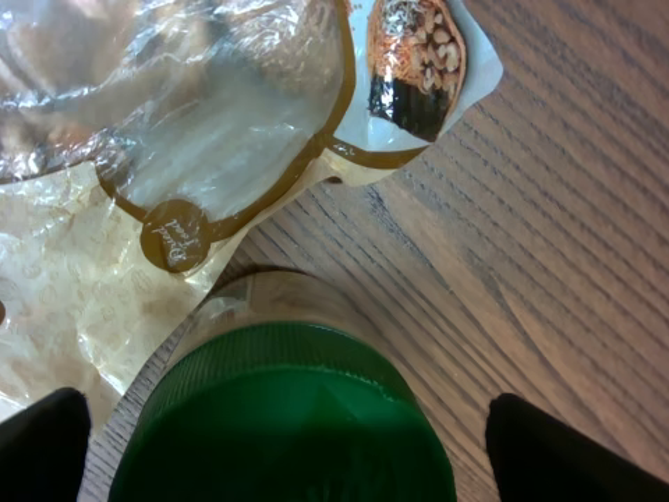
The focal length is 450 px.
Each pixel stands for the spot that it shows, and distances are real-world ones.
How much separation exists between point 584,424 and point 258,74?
0.594 ft

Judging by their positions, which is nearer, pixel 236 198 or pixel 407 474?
pixel 407 474

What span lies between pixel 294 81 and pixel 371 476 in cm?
10.3

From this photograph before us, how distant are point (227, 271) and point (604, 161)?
0.143 meters

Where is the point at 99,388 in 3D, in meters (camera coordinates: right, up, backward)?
(-0.078, -0.046, -0.144)

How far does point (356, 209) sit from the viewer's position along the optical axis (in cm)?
16.1

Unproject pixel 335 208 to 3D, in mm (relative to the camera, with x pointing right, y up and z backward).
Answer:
(0, 15, -160)

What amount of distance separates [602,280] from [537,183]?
0.154ft

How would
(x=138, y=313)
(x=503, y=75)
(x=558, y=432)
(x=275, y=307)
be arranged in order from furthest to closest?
(x=503, y=75), (x=138, y=313), (x=275, y=307), (x=558, y=432)

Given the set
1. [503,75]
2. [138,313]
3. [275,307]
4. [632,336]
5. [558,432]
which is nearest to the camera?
[558,432]

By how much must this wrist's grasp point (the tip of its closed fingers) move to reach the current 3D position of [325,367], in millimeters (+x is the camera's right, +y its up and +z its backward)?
(6, 14, 15)

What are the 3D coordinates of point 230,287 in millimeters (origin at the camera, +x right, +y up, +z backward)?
(-33, -12, -143)

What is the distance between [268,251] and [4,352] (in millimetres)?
88

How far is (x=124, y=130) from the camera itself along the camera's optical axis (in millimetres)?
128

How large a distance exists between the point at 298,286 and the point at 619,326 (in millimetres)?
131

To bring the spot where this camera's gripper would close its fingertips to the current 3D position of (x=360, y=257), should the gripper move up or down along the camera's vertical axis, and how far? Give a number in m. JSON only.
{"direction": "up", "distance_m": 0.032}

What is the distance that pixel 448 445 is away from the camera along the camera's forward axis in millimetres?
180

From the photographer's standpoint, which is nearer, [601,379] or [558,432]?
[558,432]

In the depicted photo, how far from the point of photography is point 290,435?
0.079m

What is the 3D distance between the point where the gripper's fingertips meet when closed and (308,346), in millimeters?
18

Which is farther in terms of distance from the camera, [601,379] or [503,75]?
[601,379]

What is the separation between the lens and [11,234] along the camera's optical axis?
4.86 inches

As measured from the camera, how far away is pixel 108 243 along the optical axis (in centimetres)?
13.7

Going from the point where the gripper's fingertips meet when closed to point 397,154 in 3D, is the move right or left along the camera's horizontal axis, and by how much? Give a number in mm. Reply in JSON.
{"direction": "right", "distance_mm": 28}

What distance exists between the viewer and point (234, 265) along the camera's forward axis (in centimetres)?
15.9

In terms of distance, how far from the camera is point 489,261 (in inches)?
6.77

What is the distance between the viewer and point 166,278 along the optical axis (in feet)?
0.473
